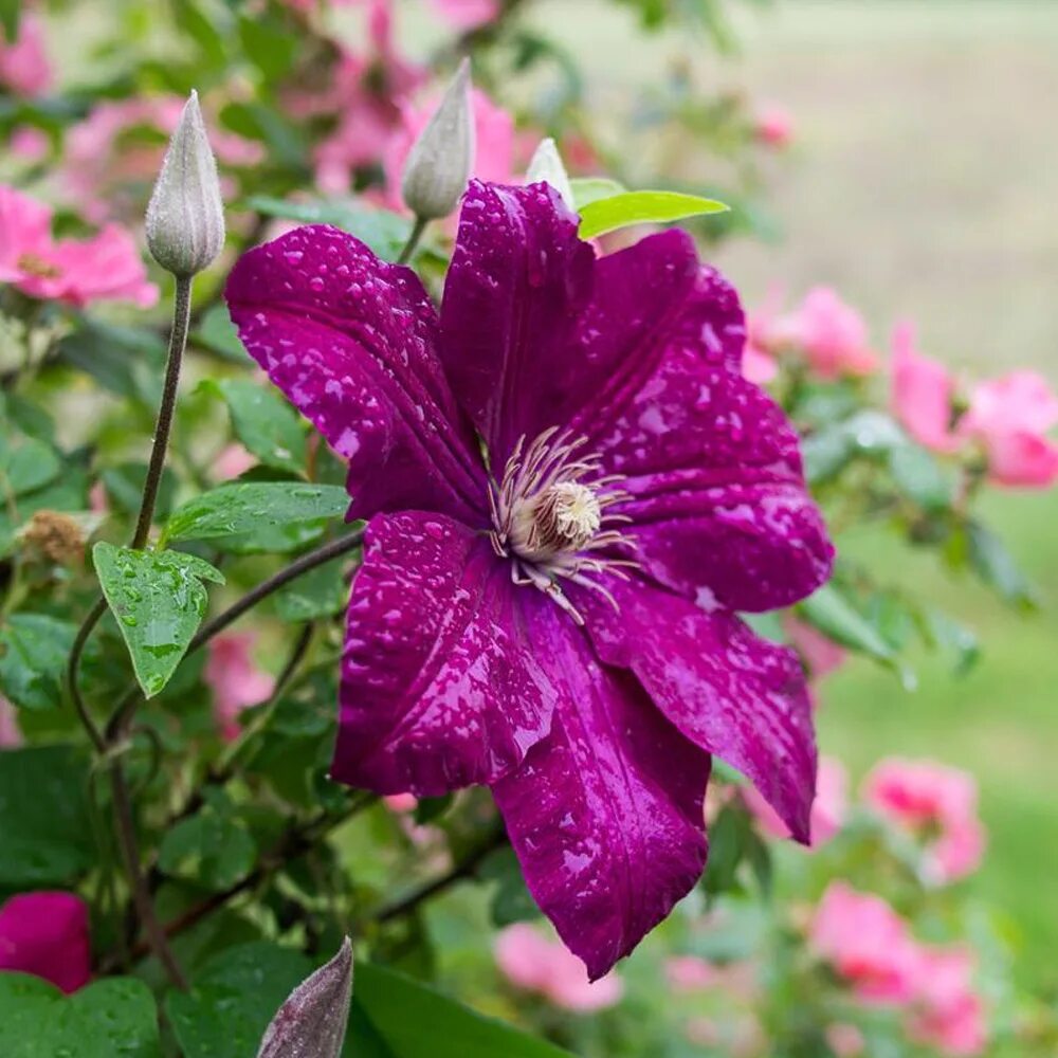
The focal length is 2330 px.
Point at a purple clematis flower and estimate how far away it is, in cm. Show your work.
Pixel: (557, 544)
Edges: (468, 195), (677, 899)
Apparent span = sqrt((677 - 468)^2 + (899 - 195)^2) = 734 px
Actual span ≈ 13.5 cm
Distance = focal length * actual span / apparent span = 2330 * 13.5 / 734 = 42.9 cm
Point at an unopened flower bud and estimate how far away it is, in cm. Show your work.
Pixel: (187, 201)
Edges: (183, 275), (192, 93)
Apparent span = sqrt((192 - 183)^2 + (275 - 93)^2) = 182 px
Actual span ≈ 3.1 cm
Distance = focal length * actual span / apparent span = 2330 * 3.1 / 182 = 39.7 cm
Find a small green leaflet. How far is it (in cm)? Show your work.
Pixel: (255, 509)
Edges: (168, 522), (348, 496)
Apparent span = sqrt((348 - 168)^2 + (522 - 496)^2) = 182 px
Actual span ≈ 3.1 cm
Distance = focal length * actual span / apparent span = 2330 * 3.1 / 182 = 39.7 cm
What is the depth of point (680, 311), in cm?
45.8
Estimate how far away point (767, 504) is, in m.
0.469
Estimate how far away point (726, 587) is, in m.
0.460
